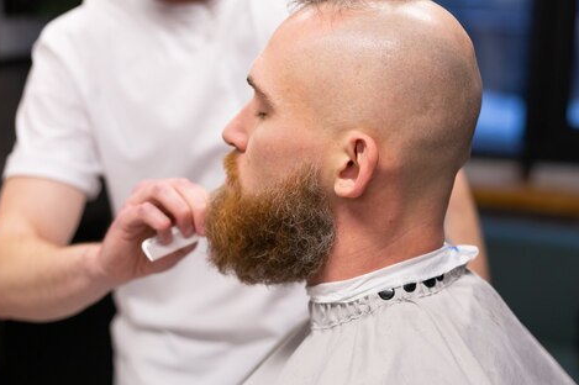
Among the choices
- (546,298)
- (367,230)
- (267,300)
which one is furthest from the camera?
(546,298)

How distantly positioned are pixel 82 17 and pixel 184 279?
489mm

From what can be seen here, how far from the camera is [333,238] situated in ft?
4.22

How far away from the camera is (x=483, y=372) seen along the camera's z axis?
4.06 feet

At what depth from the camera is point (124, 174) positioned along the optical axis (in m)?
1.78

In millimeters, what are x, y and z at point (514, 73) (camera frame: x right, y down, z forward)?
(1031, -547, 4736)

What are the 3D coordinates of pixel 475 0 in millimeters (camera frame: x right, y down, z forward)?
(860, -885, 4759)

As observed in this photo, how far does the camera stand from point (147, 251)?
1412mm

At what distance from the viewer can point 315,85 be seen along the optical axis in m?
1.24

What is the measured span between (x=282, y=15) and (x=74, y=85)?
0.38 meters

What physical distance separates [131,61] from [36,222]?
12.7 inches

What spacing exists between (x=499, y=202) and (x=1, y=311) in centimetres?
276

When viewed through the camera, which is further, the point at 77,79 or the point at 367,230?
the point at 77,79

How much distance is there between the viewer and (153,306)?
179 centimetres

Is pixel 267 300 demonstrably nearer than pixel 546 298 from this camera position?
Yes

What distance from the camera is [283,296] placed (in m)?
1.70

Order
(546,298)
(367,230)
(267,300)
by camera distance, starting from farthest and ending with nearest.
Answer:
(546,298) > (267,300) > (367,230)

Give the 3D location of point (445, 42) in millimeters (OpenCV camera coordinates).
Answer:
(185, -178, 1227)

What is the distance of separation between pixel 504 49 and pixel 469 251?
3.53 metres

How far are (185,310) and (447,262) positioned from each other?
59 cm

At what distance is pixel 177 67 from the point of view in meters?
1.74

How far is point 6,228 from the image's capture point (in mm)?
1734
